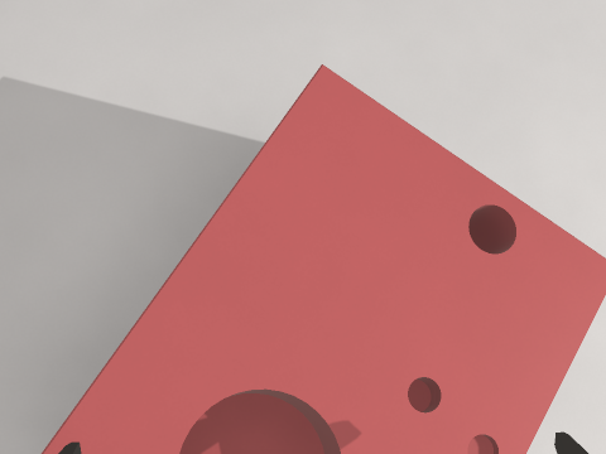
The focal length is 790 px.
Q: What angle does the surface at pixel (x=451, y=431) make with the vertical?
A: About 90 deg
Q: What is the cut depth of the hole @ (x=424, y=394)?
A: About 0.8 cm
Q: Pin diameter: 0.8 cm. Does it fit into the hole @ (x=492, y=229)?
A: Yes
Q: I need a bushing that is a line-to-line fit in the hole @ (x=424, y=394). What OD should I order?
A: About 0.9 cm
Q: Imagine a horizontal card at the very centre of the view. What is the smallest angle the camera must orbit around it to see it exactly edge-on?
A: About 72 deg
